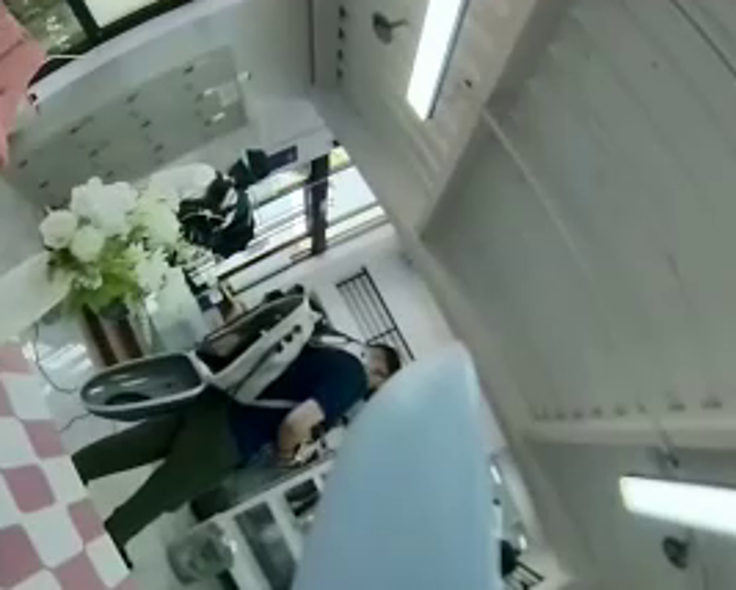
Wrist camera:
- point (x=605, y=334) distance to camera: 247 centimeters.
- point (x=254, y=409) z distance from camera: 126 centimeters.
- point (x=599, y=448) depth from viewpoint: 274 centimeters.
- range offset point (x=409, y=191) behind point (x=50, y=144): 141 centimeters.
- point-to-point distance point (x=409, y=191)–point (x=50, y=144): 283 centimeters.
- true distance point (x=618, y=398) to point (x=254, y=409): 235 centimeters.
